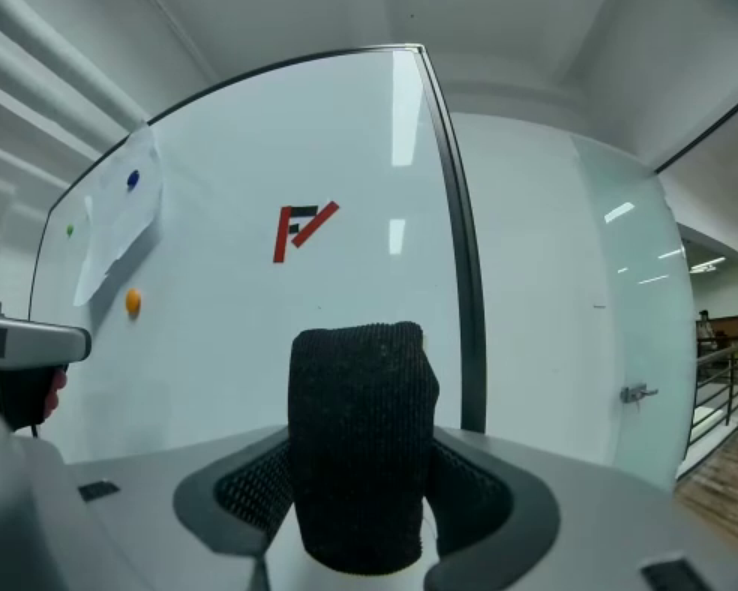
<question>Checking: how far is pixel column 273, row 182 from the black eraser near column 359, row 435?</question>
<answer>9.4 inches.</answer>
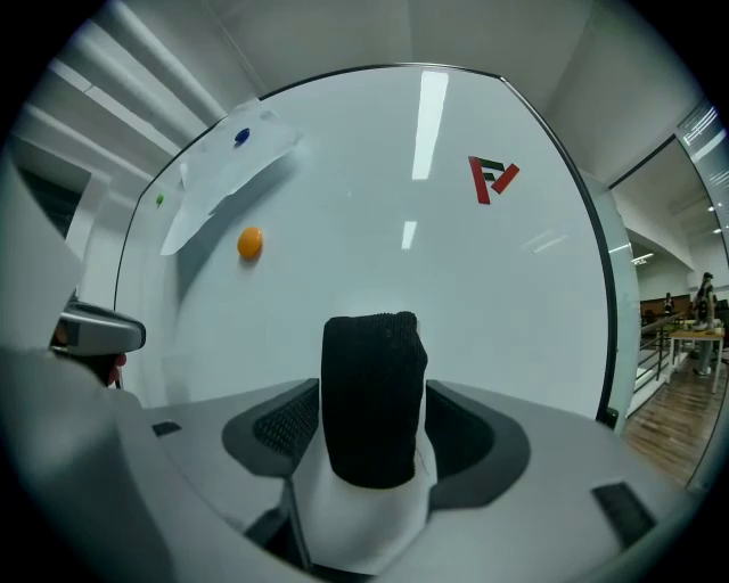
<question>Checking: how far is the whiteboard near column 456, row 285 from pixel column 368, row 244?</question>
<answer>2.8 inches.</answer>
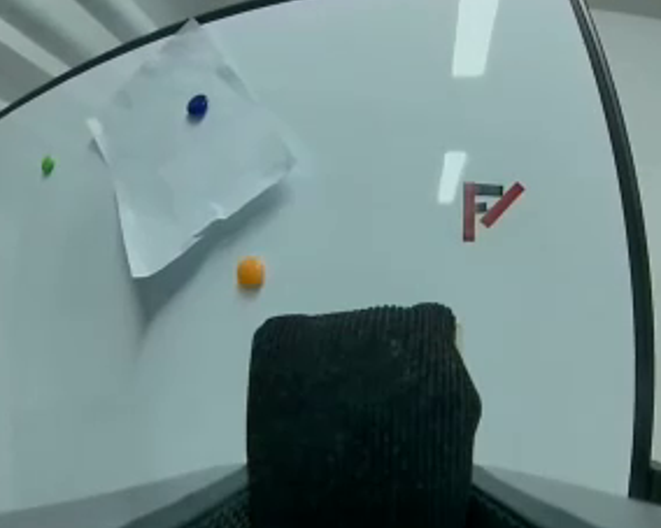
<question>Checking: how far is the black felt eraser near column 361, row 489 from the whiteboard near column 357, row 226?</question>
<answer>10.7 inches.</answer>
